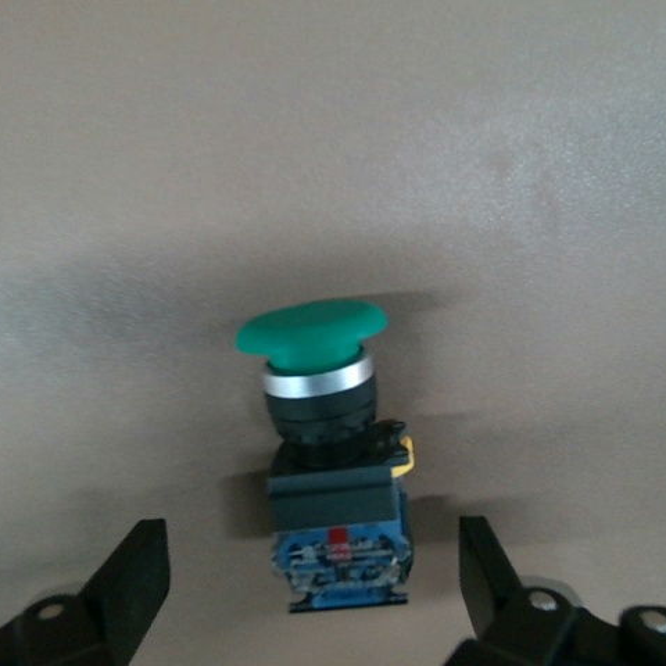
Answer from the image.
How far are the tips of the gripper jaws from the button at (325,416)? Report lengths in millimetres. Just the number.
54
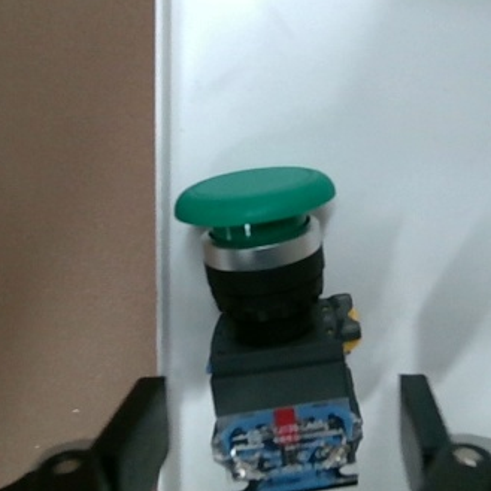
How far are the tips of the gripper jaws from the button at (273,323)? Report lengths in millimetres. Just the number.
23
